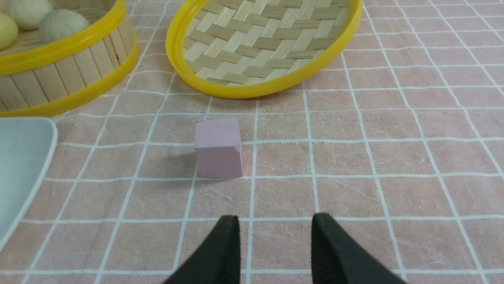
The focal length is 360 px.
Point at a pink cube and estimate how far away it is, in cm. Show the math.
Pixel: (219, 148)
Opposite edges: (216, 119), (219, 178)
Apparent span = √((219 - 216)² + (178 - 119)²) = 59 px
True span ≈ 4.7 cm
Depth = focal length × true span / apparent span = 360 × 4.7 / 59 = 28.7 cm
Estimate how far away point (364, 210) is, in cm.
25.6
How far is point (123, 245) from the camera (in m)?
0.245
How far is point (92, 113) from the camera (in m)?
0.355
